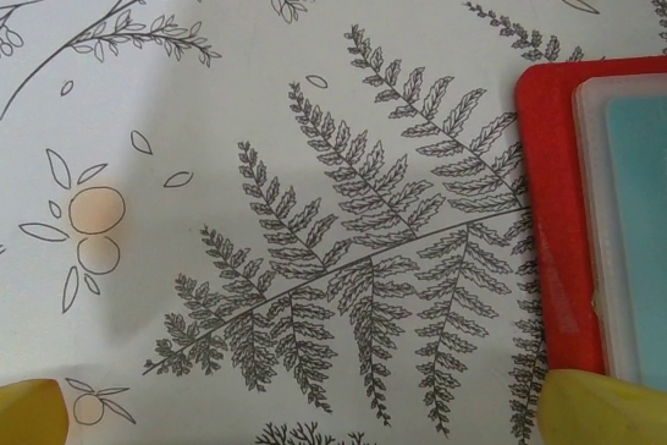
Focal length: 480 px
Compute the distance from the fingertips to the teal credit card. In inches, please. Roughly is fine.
4 inches
